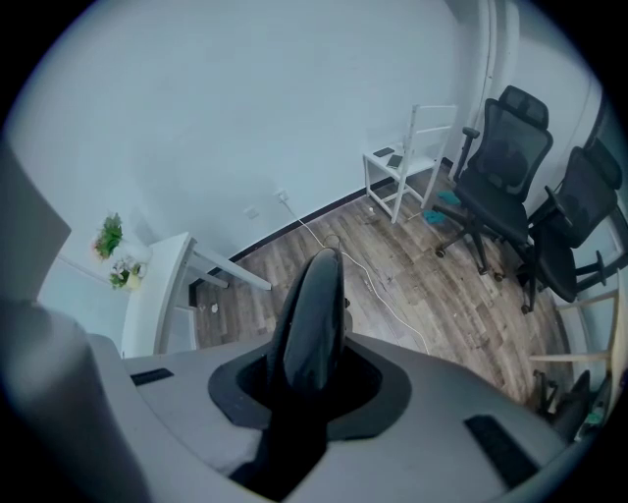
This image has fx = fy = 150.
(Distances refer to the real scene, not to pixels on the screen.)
Operator: Please give distance of point (202,291) from point (181,258).
Robot: about 120.1 centimetres
Operator: How far away does point (213,260) sit from the point where this was shot?
Robot: about 67.4 centimetres
Operator: How much distance separates the camera from point (217,142)?
Robot: about 60.6 centimetres
Operator: Depth reading at point (181,258)?
Robot: about 48.5 centimetres
Operator: What's the depth of point (202,291) in this frame?
Robot: about 138.7 centimetres
Operator: depth check: point (416,333) vs point (247,327), which is farther
Robot: point (247,327)
Operator: Distance of point (274,138) from camera < 40 centimetres? (yes/no)
Robot: no
